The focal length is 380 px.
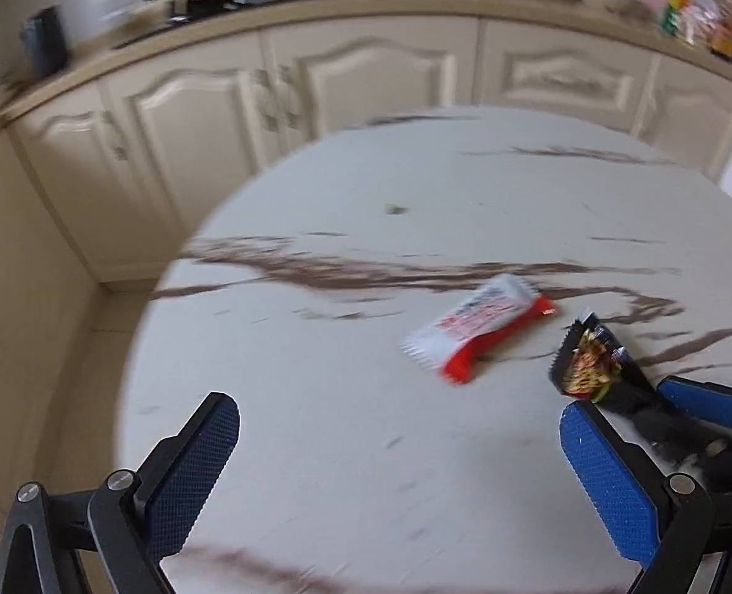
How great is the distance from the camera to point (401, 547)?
0.135m

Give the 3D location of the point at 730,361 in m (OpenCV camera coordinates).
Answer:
(0.223, 0.042, 0.166)

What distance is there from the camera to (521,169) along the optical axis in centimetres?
29.9

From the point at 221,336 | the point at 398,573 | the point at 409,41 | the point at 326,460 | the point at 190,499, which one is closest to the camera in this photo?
the point at 190,499

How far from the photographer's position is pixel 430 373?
18.6 centimetres

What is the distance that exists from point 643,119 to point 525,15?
1.248 ft

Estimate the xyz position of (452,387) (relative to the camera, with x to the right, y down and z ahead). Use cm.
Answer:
(4.0, 4.3, 18.0)

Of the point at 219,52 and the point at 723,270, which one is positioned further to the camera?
the point at 219,52

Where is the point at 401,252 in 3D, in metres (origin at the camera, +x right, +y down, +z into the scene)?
(0.022, -0.027, 0.241)

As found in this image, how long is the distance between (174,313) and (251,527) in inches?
5.23

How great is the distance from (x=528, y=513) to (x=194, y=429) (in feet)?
0.431

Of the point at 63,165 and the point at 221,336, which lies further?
the point at 63,165

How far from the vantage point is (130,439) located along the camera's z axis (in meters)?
0.168

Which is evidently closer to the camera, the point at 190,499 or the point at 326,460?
the point at 190,499

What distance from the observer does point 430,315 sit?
0.209m

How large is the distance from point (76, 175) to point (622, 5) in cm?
157.1

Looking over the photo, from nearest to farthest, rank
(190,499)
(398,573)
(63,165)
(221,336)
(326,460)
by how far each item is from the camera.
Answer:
(190,499) → (398,573) → (326,460) → (221,336) → (63,165)

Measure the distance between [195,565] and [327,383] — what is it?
108mm

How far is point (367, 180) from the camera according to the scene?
0.295 meters

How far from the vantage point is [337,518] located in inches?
5.69

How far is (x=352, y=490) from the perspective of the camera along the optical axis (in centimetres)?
15.2

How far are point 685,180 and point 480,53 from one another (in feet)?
1.605

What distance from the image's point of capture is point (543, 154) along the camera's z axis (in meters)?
0.315
